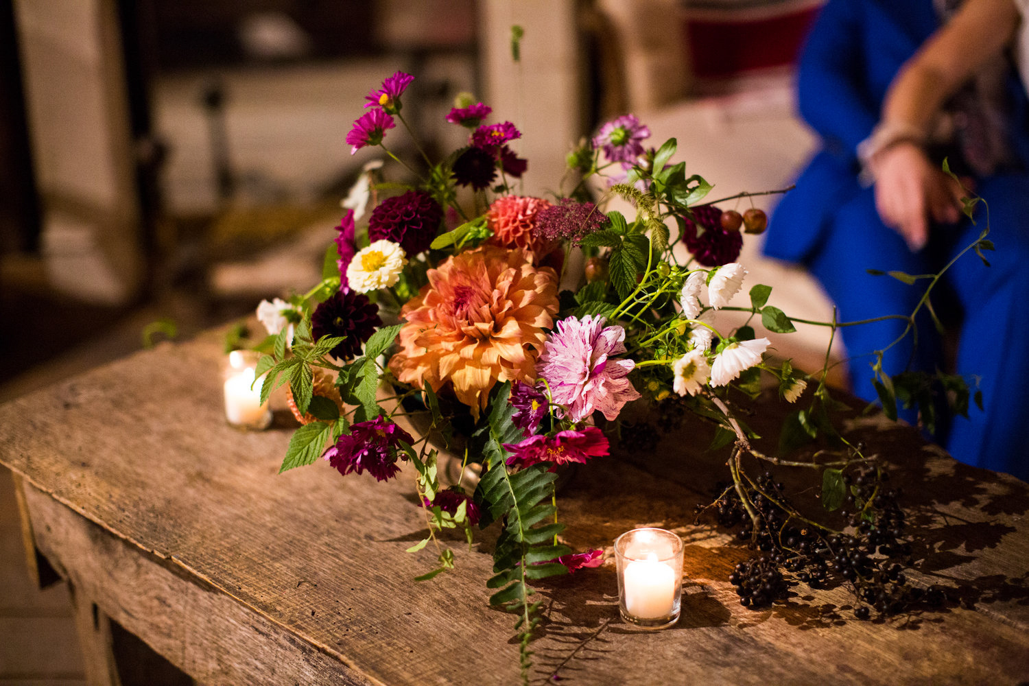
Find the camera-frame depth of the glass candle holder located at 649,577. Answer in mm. 720 mm.
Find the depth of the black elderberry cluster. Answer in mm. 771 mm.
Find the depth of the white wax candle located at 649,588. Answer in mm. 721 mm.
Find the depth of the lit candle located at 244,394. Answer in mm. 966 mm.
